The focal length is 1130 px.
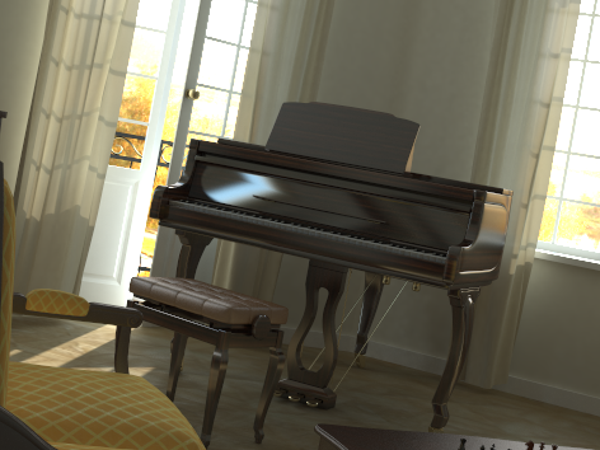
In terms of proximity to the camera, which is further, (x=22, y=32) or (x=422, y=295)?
(x=422, y=295)

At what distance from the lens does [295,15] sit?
6.68 metres

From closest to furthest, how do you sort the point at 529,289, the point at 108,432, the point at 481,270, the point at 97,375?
the point at 108,432
the point at 97,375
the point at 481,270
the point at 529,289

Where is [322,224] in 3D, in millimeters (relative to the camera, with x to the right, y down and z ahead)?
(102, -5, 5202)

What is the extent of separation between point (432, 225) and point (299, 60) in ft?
6.85

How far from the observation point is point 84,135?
640cm

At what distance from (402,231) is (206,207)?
3.06ft

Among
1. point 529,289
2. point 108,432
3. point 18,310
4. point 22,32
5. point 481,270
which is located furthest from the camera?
point 529,289

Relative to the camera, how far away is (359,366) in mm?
6710

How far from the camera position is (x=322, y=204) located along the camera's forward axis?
5.22 metres

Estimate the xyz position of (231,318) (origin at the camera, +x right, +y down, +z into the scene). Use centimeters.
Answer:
(-26, 35, 431)

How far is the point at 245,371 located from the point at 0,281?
454 cm

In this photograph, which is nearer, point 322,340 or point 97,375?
point 97,375

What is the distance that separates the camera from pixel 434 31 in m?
7.04

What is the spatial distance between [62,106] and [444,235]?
7.95 feet

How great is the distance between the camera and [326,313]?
5462mm

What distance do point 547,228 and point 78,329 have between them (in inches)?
115

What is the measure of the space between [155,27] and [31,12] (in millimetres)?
856

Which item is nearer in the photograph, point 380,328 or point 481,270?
point 481,270

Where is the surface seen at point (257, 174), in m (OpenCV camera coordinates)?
(-0.20, -0.24, 5.37)

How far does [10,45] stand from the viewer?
6.30 meters

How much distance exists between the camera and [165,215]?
531 cm

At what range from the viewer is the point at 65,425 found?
227 centimetres
